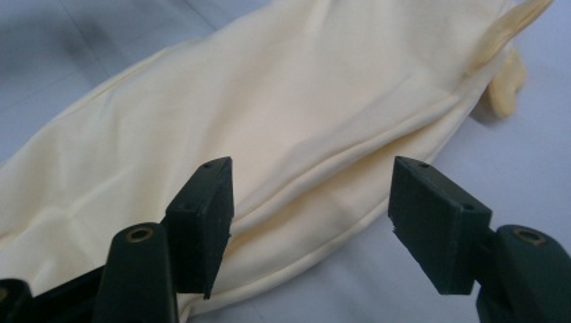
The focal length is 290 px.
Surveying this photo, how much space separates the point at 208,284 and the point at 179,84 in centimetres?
14.5

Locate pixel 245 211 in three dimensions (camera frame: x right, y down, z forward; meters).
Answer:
(-0.020, 0.026, 0.150)

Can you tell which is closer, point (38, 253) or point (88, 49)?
point (38, 253)

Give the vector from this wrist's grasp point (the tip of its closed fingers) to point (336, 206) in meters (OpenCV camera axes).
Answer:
(0.017, 0.017, 0.038)

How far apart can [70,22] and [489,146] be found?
35.6 cm

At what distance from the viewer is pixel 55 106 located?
0.22 metres

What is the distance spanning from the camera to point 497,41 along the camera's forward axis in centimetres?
15.0

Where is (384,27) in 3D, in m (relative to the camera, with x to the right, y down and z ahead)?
(0.067, -0.089, 0.195)

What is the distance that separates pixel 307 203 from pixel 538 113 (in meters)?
0.15

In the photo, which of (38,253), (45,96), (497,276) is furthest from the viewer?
(45,96)

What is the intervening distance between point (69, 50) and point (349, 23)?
9.36 inches

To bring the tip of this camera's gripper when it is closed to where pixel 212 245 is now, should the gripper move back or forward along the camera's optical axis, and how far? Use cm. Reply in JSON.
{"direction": "back", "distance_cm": 3.8}

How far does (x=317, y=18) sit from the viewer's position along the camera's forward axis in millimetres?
208

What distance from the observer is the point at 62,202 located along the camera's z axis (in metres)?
0.16

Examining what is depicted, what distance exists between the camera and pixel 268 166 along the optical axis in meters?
0.16

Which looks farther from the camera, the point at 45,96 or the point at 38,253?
the point at 45,96

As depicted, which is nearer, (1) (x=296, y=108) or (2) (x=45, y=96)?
(1) (x=296, y=108)

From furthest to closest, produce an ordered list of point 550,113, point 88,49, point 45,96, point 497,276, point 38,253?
point 88,49 → point 45,96 → point 550,113 → point 38,253 → point 497,276

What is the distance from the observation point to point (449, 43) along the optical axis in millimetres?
176

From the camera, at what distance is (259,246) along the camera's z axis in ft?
0.47

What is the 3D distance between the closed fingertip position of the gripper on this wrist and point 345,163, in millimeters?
47

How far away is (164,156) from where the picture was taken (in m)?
0.17

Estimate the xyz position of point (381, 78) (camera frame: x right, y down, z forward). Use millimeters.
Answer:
(61, -52, 185)

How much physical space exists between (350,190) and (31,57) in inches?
11.57

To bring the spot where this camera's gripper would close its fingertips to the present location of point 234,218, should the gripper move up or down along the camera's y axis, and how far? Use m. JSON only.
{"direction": "down", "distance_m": 0.023}

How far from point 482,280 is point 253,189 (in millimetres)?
109

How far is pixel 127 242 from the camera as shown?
62 millimetres
